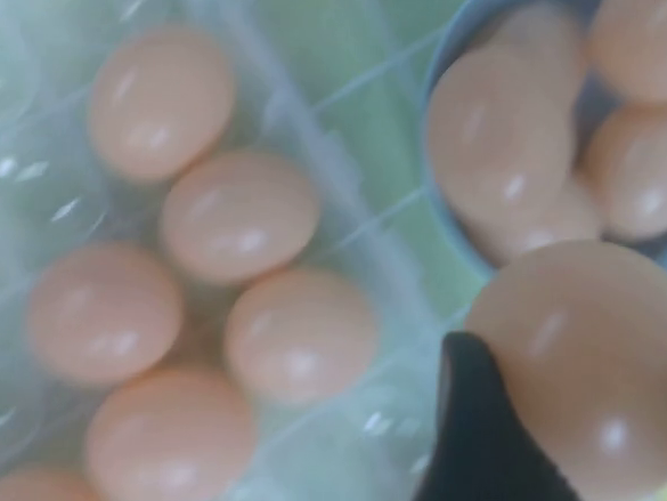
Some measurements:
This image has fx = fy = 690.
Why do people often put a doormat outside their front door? It lets people wipe dirt and water off their shoes before they go inside.
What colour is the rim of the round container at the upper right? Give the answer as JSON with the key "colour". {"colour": "blue-grey"}
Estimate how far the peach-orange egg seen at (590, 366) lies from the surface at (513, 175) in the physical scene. Roughly 0.116 meters in a straight line.
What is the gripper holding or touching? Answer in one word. Egg
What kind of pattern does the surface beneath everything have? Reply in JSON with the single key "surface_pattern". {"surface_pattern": "square grid of pale lines"}
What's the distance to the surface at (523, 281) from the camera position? About 0.116 meters.
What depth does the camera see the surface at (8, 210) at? Around 0.261 meters.
